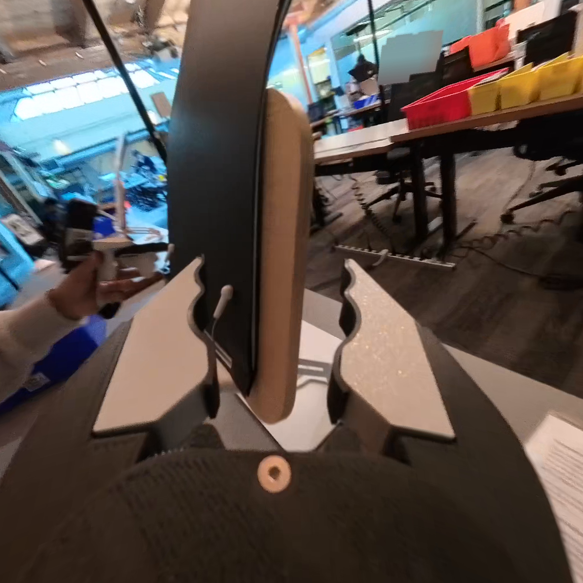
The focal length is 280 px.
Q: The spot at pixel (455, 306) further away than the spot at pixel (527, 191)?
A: No.
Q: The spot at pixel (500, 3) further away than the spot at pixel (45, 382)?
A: Yes.
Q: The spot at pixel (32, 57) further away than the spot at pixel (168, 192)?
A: Yes.
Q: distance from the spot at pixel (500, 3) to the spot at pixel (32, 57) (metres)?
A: 7.49 meters.
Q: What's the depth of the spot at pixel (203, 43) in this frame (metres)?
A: 0.26 meters.
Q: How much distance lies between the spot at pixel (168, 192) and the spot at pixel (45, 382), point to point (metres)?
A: 0.52 meters.
